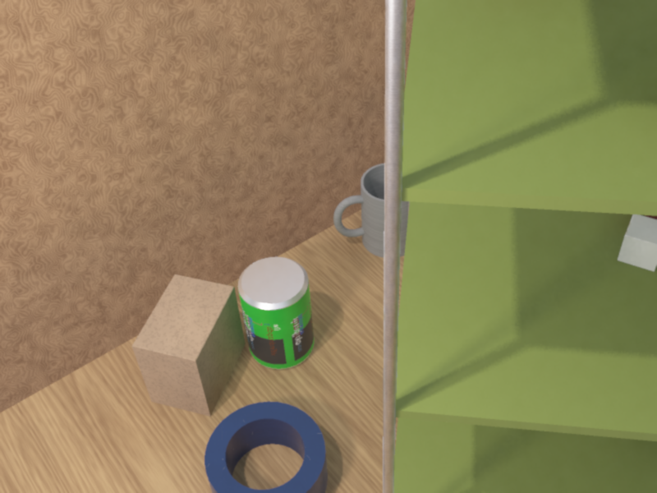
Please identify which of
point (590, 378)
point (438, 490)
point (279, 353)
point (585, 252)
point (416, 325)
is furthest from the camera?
point (279, 353)

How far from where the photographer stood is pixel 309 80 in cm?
111.2

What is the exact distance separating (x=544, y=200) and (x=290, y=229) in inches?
33.94

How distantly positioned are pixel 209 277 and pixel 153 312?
0.388m

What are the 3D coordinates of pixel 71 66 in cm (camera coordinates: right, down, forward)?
(-28.1, -19.6, 87.7)

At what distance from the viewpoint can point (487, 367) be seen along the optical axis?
60.7 cm

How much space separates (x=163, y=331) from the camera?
0.808 metres

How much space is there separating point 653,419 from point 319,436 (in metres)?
0.320

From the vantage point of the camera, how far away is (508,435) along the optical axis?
80.9 cm

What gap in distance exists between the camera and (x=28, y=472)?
2.673 feet

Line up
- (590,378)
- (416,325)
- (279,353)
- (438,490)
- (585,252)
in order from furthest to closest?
1. (279,353)
2. (438,490)
3. (585,252)
4. (416,325)
5. (590,378)

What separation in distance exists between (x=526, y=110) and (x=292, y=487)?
42.7cm

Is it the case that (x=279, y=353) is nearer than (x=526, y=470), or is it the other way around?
(x=526, y=470)

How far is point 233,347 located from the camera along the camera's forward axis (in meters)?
0.881

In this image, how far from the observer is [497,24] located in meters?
0.545

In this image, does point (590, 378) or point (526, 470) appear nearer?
point (590, 378)

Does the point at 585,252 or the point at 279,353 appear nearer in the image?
the point at 585,252

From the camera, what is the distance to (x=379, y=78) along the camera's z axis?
1.199 meters

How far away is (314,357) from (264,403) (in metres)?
0.114

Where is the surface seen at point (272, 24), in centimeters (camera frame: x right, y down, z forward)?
(-7.1, -28.1, 101.6)

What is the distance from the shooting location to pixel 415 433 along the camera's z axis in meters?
0.815

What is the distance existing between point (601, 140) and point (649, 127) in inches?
1.23

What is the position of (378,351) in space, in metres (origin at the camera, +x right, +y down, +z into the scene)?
(0.056, 0.118, 0.902)
